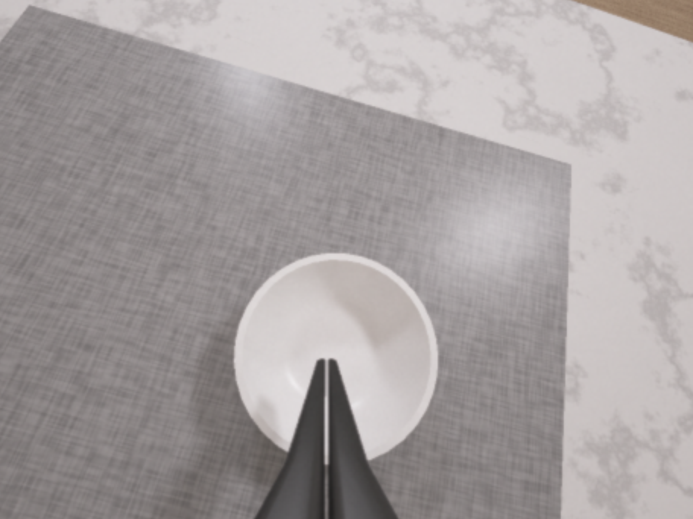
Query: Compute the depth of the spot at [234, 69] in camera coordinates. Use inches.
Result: 7.9 inches
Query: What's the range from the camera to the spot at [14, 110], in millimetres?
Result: 170 millimetres
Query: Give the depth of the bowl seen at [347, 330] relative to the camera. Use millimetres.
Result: 157 millimetres
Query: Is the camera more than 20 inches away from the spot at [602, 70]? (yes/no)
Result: no
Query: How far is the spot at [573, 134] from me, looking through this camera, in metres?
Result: 0.226 metres
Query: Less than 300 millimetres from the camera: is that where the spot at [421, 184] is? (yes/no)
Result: yes
